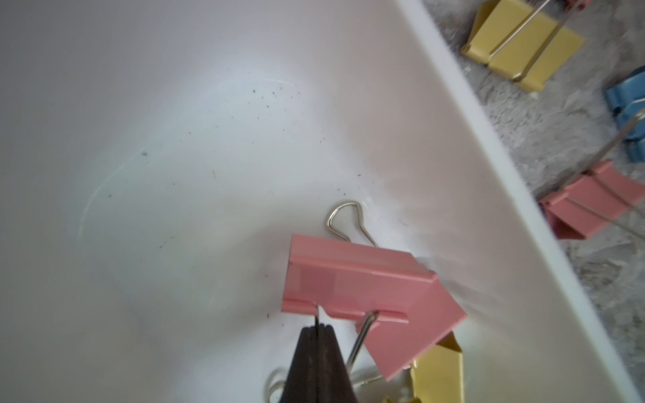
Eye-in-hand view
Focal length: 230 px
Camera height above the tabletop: 4.4 inches
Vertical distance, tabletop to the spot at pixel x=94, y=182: 0.0 inches
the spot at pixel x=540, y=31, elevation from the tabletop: 0.7 inches
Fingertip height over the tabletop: 0.8 inches
